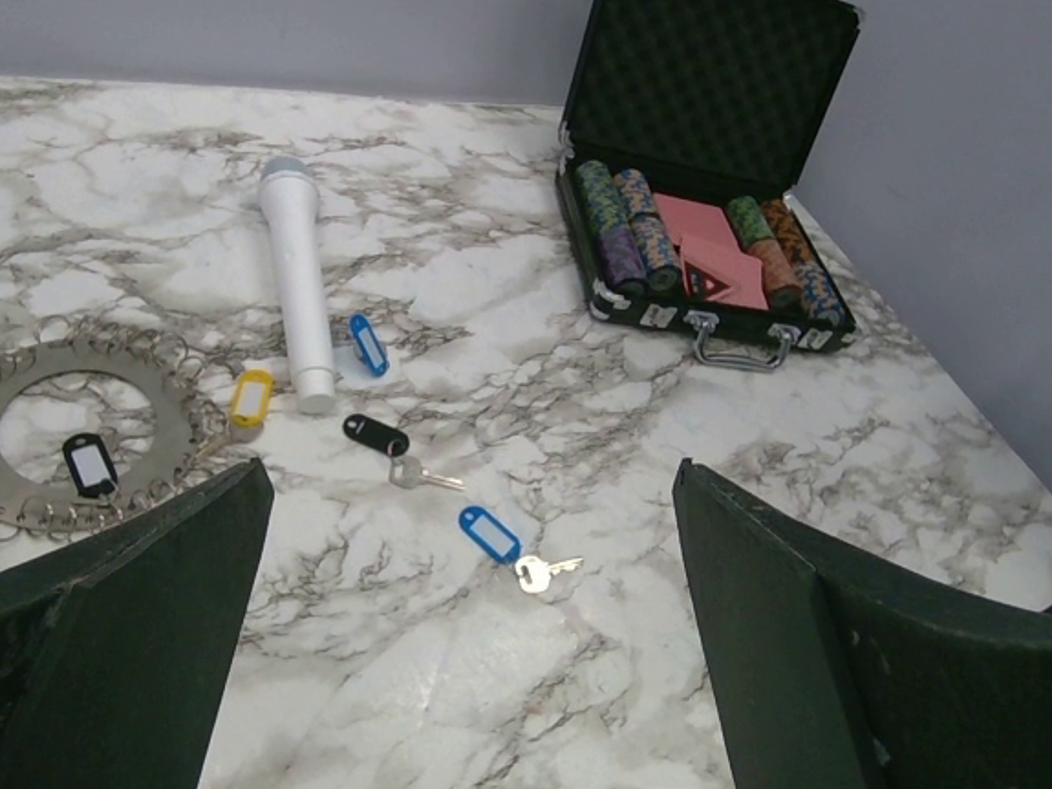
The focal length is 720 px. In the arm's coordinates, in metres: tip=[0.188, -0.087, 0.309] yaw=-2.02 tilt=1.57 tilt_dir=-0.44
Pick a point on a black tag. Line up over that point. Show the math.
Black tag: pixel (363, 429)
Going straight down, the gripper lands at: (303, 781)
Error right in the picture ≈ 0.002 m
Error up in the picture ≈ 0.221 m
Picture right, in the arm's axes = (cos(yaw), sin(yaw)) = (cos(-2.02), sin(-2.02)) = (-0.434, -0.901)
Picture up, in the arm's axes = (-sin(yaw), cos(yaw)) = (0.901, -0.434)
Move = error right × picture right + error up × picture up = 0.002 × (-0.434, -0.901) + 0.221 × (0.901, -0.434) = (0.198, -0.098) m
Goal = tip + move = (0.188, -0.087) + (0.198, -0.098) = (0.386, -0.185) m
Distance to move = √(0.198² + (-0.098)²) = 0.221 m
Lined up already (within 0.02 m)? 0.221 ≥ 0.02, so no
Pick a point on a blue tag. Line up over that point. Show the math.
Blue tag: pixel (489, 533)
Going straight down, the gripper lands at: (303, 781)
Error right in the picture ≈ 0.096 m
Error up in the picture ≈ 0.157 m
Picture right, in the arm's axes = (cos(yaw), sin(yaw)) = (cos(-2.02), sin(-2.02)) = (-0.434, -0.901)
Picture up, in the arm's axes = (-sin(yaw), cos(yaw)) = (0.901, -0.434)
Move = error right × picture right + error up × picture up = 0.096 × (-0.434, -0.901) + 0.157 × (0.901, -0.434) = (0.100, -0.155) m
Goal = tip + move = (0.188, -0.087) + (0.100, -0.155) = (0.288, -0.242) m
Distance to move = √(0.100² + (-0.155)²) = 0.184 m
Lined up already (within 0.02 m)? 0.184 ≥ 0.02, so no
